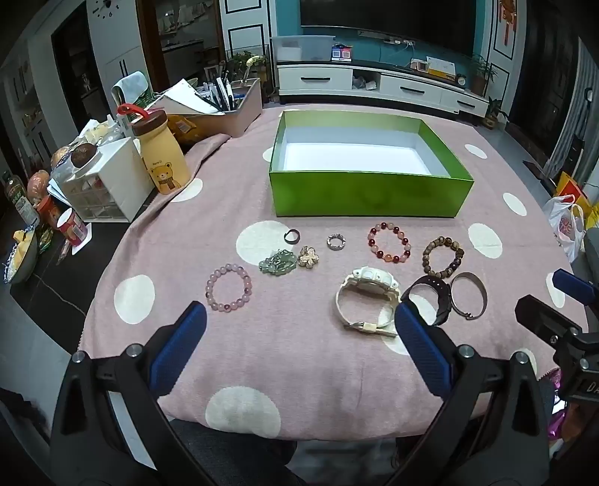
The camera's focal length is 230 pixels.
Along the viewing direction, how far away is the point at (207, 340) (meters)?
approx. 0.206 m
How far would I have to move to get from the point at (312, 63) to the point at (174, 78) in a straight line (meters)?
approx. 2.058 m
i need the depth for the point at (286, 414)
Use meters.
approx. 0.161 m
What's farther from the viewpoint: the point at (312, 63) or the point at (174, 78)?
the point at (174, 78)
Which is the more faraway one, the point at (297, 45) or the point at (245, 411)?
the point at (297, 45)
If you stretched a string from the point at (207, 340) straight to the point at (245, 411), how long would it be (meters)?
approx. 0.083 m
